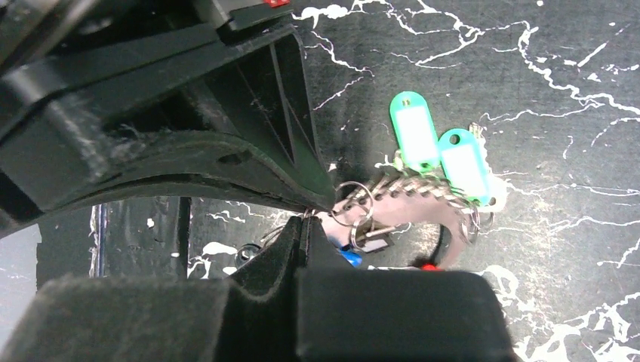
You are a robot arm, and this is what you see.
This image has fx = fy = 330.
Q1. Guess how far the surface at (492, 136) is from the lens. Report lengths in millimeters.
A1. 193

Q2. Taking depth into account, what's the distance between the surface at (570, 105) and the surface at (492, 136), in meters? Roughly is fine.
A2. 0.04

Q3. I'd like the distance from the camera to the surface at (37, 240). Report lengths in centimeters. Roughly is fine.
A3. 25

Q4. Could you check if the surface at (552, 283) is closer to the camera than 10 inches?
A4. Yes.

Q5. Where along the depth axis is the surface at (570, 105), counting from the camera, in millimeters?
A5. 184

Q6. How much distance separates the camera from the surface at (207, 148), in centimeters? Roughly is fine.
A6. 7

